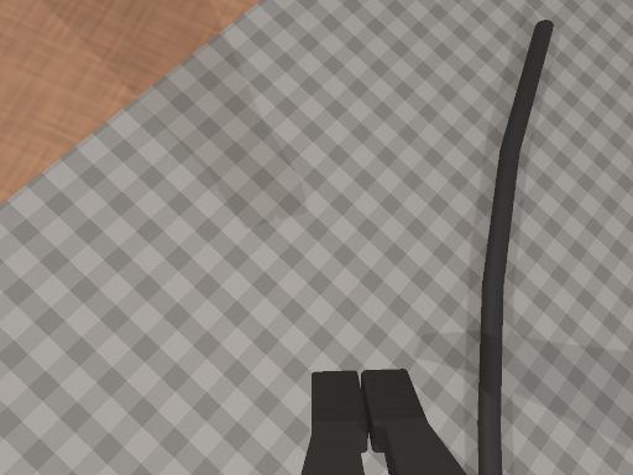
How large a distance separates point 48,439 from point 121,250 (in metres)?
0.054

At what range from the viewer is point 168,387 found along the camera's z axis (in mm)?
113

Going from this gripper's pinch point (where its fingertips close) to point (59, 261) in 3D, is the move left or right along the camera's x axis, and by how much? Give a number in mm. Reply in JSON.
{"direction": "left", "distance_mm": 85}

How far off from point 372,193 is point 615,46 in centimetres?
12.7

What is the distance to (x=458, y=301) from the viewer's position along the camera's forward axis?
0.132 metres

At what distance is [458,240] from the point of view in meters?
0.137

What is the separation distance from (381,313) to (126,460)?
8.3 centimetres

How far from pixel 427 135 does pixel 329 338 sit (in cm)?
7.9

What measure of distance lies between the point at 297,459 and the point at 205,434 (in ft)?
0.090

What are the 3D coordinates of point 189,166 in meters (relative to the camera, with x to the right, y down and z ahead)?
(-0.041, -0.023, 0.127)

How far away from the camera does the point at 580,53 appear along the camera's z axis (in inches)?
6.37

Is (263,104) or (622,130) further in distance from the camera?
(622,130)

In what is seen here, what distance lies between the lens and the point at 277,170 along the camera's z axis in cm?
13.2

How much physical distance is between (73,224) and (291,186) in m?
0.067

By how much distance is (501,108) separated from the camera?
0.150m

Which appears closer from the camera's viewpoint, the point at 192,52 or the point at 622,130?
the point at 192,52

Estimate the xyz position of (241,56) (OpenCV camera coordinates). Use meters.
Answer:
(-0.026, -0.063, 0.138)

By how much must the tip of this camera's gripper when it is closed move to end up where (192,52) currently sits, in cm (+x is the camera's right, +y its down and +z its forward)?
(-5.2, -9.7, 4.3)

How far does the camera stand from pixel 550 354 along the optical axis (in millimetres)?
134

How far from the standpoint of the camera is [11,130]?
0.121 m

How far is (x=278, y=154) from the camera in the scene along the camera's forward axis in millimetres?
133

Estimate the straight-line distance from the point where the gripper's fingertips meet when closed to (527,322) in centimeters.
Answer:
7.5

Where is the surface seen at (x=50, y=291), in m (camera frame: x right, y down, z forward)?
(-0.076, 0.015, 0.114)
